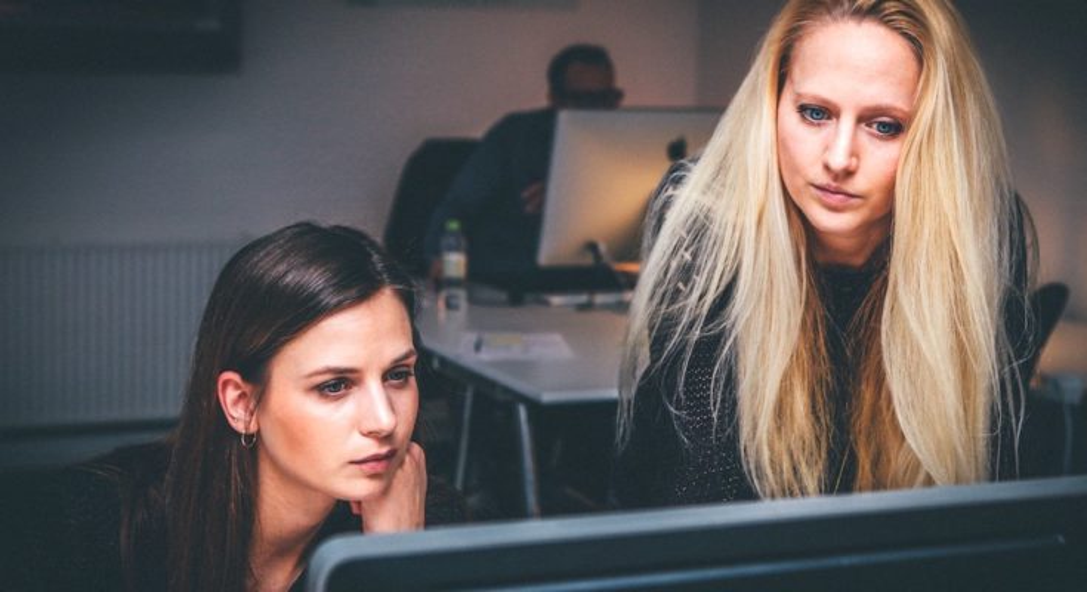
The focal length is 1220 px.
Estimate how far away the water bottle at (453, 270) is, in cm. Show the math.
Edge pixels: (455, 218), (452, 311)
Actual size ≈ 24.9 cm
Size in the image = √((455 - 452)² + (311 - 218)²) = 93 px
Distance = focal length · actual size / size in the image = 1220 · 24.9 / 93 = 326.6 cm
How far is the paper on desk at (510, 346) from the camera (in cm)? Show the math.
Edge pixels: (461, 346), (570, 347)
Actual size ≈ 23.9 cm
Size in the image = √((570 - 461)² + (347 - 346)²) = 109 px
Distance = focal length · actual size / size in the image = 1220 · 23.9 / 109 = 267.5 cm
